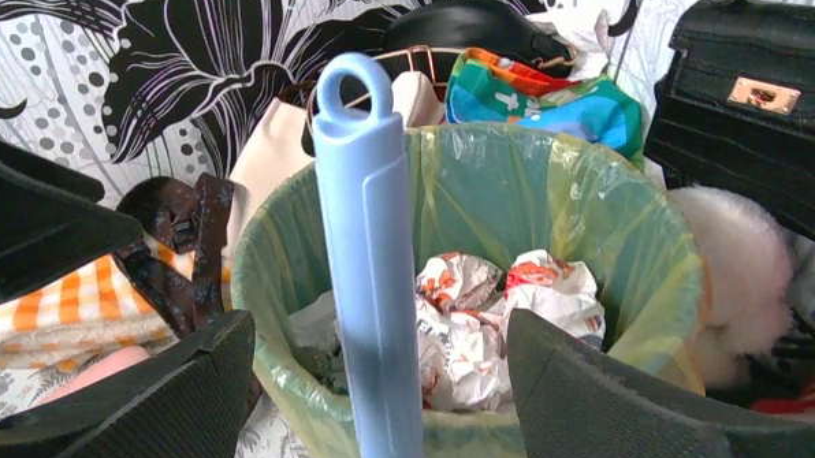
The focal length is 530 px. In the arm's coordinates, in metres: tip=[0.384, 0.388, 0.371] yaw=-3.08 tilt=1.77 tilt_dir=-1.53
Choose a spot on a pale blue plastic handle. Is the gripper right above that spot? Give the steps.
Pale blue plastic handle: pixel (367, 300)
Going straight down, the gripper lands at: (379, 317)
Gap right in the image: about -0.001 m
Gap up in the image: about -0.003 m
Image right, in the arm's axes = (cos(yaw), sin(yaw)) = (cos(-3.08), sin(-3.08)) = (-0.998, -0.062)
Image up, in the arm's axes = (-sin(yaw), cos(yaw)) = (0.062, -0.998)
Move = gap right * image right + gap up * image up = -0.001 * (-0.998, -0.062) + (-0.003) * (0.062, -0.998) = (0.001, 0.003) m
Target = tip + move = (0.384, 0.388) + (0.001, 0.003) = (0.385, 0.391) m
Distance to move = sqrt(0.001^2 + 0.003^2) = 0.003 m
Lined up (within 0.02 m)? 0.003 < 0.02, so yes
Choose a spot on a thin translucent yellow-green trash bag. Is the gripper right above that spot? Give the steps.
Thin translucent yellow-green trash bag: pixel (624, 259)
Going straight down, the gripper lands at: (379, 317)
Gap right in the image: about 0.140 m
Gap up in the image: about 0.150 m
Image right, in the arm's axes = (cos(yaw), sin(yaw)) = (cos(-3.08), sin(-3.08)) = (-0.998, -0.062)
Image up, in the arm's axes = (-sin(yaw), cos(yaw)) = (0.062, -0.998)
Move = gap right * image right + gap up * image up = 0.140 * (-0.998, -0.062) + 0.150 * (0.062, -0.998) = (-0.130, -0.158) m
Target = tip + move = (0.384, 0.388) + (-0.130, -0.158) = (0.254, 0.230) m
Distance to move = sqrt((-0.130)^2 + (-0.158)^2) = 0.205 m
Lined up (within 0.02 m)? 0.205 >= 0.02, so no
